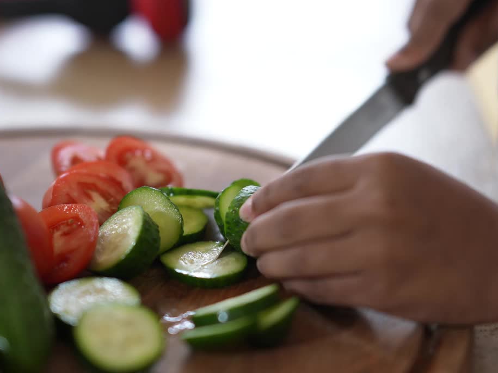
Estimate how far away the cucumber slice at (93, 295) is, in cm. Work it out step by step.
Opposite edges: (51, 312), (132, 286)
Real size ≈ 3.7 cm
Size in pixels = √((132 - 51)² + (312 - 286)²) = 85 px
Focal length ≈ 1200 px
Depth = focal length · real size / size in pixels = 1200 · 3.7 / 85 = 52.2 cm
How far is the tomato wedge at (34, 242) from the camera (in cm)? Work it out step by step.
Opposite edges: (12, 195), (42, 279)
Real size ≈ 3.9 cm
Size in pixels = √((42 - 12)² + (279 - 195)²) = 89 px
Depth = focal length · real size / size in pixels = 1200 · 3.9 / 89 = 52.6 cm
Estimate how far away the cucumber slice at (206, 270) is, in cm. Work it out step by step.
Opposite edges: (160, 261), (248, 261)
Real size ≈ 4.2 cm
Size in pixels = 248 - 160 = 88 px
Depth = focal length · real size / size in pixels = 1200 · 4.2 / 88 = 57.3 cm
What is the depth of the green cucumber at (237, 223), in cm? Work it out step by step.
Opposite edges: (254, 185), (235, 250)
Real size ≈ 3.1 cm
Size in pixels = √((254 - 235)² + (250 - 185)²) = 68 px
Depth = focal length · real size / size in pixels = 1200 · 3.1 / 68 = 54.7 cm
